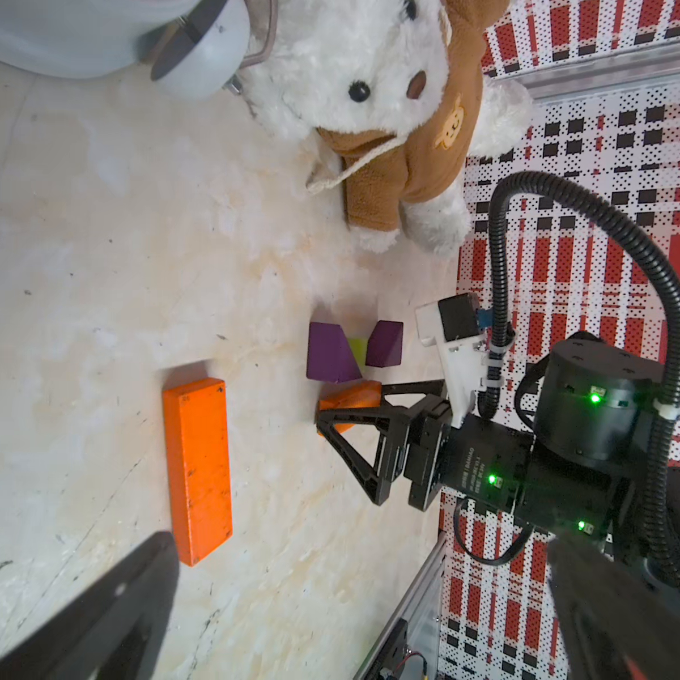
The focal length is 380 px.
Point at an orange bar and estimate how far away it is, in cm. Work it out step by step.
Position in the image: (195, 404)
Endpoints: (193, 383), (203, 557)
Size in the image = √((203 − 193)² + (557 − 383)²) = 174 px
Actual size ≈ 9.2 cm
Depth = focal length × actual size ÷ size in the image = 380 × 9.2 ÷ 174 = 20.1 cm
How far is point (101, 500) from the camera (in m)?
0.171
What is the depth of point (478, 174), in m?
0.669
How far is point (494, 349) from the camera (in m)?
0.282
